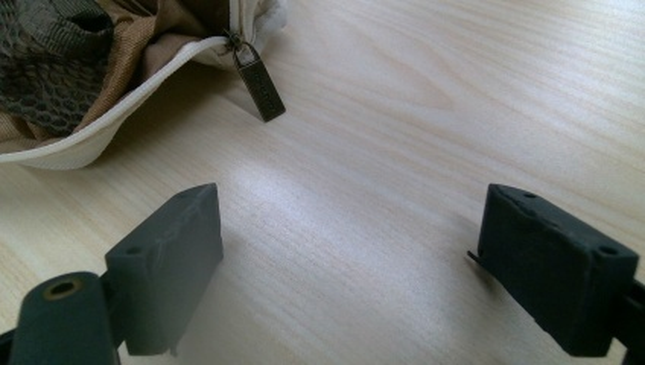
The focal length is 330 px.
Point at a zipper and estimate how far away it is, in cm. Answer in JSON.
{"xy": [251, 69], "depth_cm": 12.2}
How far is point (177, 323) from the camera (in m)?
0.069
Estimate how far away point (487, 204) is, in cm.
8.9
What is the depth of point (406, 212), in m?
0.115
